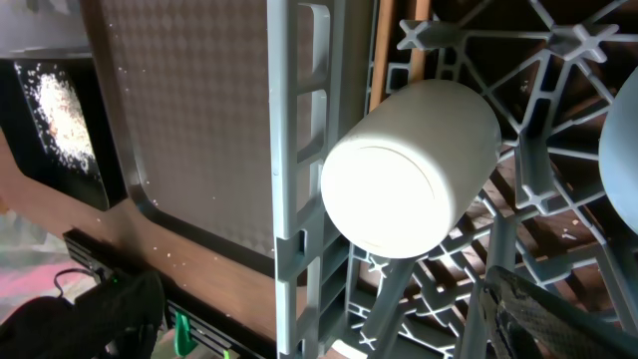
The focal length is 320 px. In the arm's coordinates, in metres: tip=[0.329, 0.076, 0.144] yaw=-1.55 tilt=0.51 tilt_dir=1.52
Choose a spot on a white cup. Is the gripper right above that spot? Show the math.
White cup: at (411, 164)
Spot straight below the gripper: (372, 223)
Offset right in the image ≈ 0.013 m
Offset up in the image ≈ 0.029 m
Image right, in the arm's axes = (cos(yaw), sin(yaw)) = (cos(-1.55), sin(-1.55)) = (0.021, -1.000)
Image up, in the arm's axes = (-sin(yaw), cos(yaw)) = (1.000, 0.021)
Move = offset right · image right + offset up · image up = 0.013 · (0.021, -1.000) + 0.029 · (1.000, 0.021) = (0.029, -0.012) m
Goal = tip + move = (0.329, 0.076) + (0.029, -0.012) = (0.358, 0.064) m
Length of the move = √(0.029² + (-0.012)²) = 0.031 m
Lined up (within 0.02 m)? 0.031 ≥ 0.02, so no
